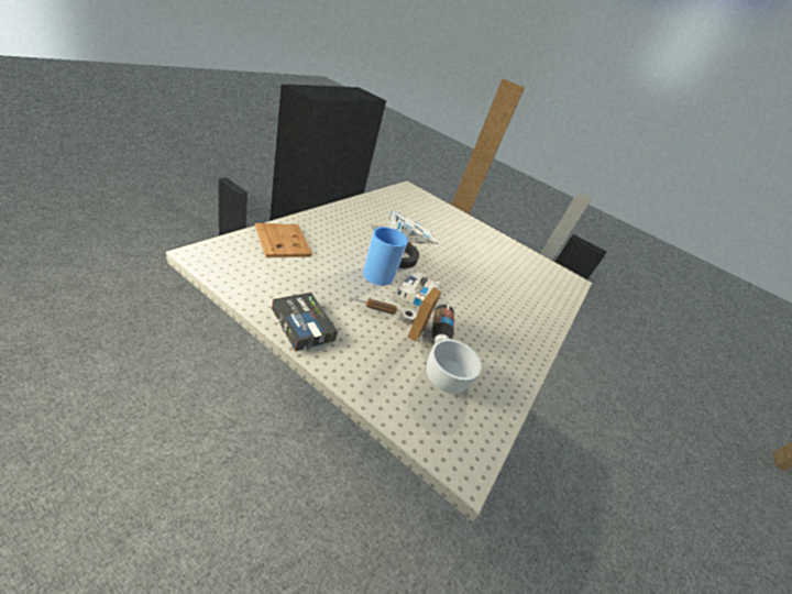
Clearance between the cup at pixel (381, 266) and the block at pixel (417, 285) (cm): 2.8 centimeters
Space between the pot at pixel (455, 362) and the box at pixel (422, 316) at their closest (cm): 4.9 centimeters
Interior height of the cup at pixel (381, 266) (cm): 11.4 centimeters
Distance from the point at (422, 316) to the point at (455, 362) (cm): 12.2 centimeters
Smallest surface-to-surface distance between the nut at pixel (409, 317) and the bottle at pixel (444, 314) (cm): 3.6 centimeters
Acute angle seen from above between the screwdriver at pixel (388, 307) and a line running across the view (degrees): 4 degrees
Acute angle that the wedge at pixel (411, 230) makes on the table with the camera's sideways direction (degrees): 21 degrees
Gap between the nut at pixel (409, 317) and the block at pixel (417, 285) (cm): 4.4 centimeters
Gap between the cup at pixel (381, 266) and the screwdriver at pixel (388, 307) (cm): 7.8 centimeters
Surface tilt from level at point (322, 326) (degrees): 0 degrees
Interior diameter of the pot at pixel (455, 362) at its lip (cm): 9.2 centimeters
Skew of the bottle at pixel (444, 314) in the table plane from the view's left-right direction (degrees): 81 degrees
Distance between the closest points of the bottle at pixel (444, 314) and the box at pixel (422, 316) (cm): 1.0 centimeters
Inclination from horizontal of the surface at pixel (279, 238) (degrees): 1 degree
